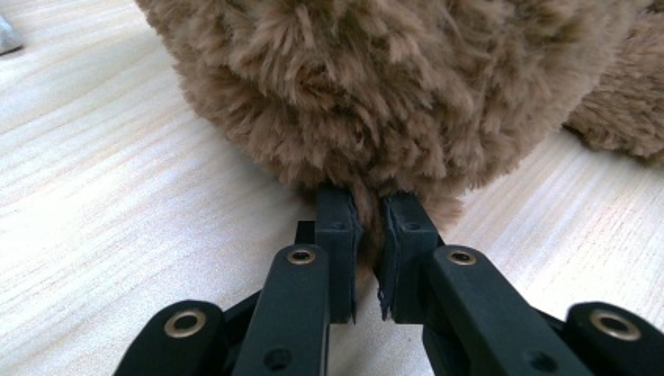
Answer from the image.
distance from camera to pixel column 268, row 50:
7 cm
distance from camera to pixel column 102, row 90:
13 cm
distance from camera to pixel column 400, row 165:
8 cm
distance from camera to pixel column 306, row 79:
7 cm
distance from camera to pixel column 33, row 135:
12 cm
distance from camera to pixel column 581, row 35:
7 cm
